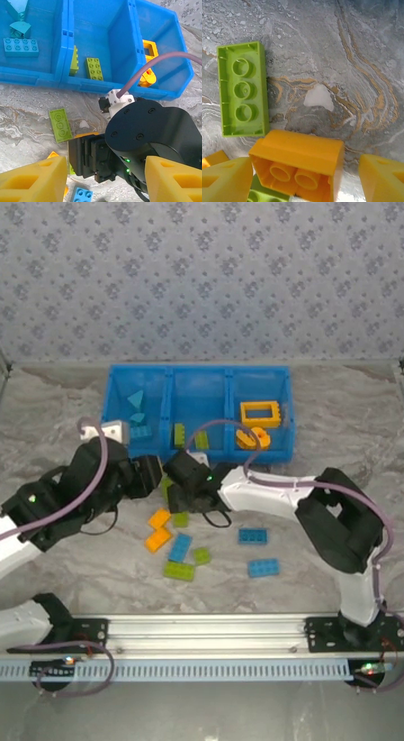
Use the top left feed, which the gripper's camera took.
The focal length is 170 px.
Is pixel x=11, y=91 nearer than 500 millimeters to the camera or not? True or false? True
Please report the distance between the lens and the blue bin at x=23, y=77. 30.2 centimeters
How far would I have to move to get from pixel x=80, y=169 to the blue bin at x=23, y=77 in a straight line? 18.4 centimeters
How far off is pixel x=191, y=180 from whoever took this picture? 6.9 centimeters
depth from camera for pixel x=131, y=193 35.5 centimeters
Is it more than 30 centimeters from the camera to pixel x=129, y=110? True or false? False
